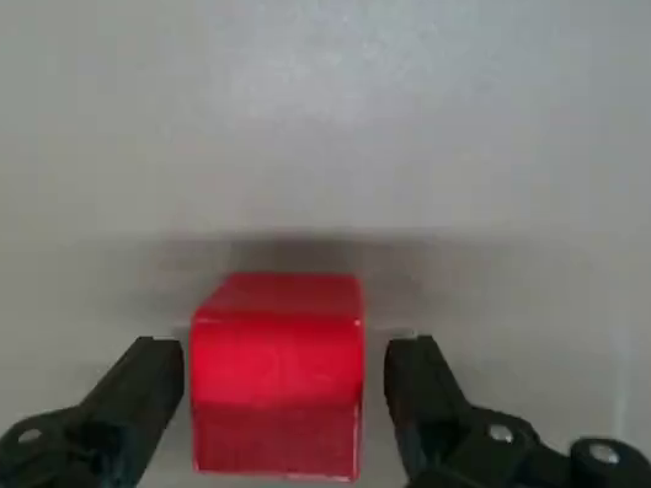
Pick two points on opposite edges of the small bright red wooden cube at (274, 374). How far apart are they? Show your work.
Real span ≈ 4.4 cm
Endpoints: (191, 371), (362, 378)
Span in pixels = √((362 - 191)² + (378 - 371)²) = 171 px
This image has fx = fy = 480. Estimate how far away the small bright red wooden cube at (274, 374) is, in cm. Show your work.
Depth = focal length × real span / span in pixels = 480 × 4.4 / 171 = 12.4 cm
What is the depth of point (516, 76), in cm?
16.8
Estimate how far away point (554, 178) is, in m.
0.169
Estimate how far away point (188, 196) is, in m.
0.176
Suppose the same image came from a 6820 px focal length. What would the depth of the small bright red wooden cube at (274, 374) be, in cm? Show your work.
Depth = focal length × real span / span in pixels = 6820 × 4.4 / 171 = 175.5 cm
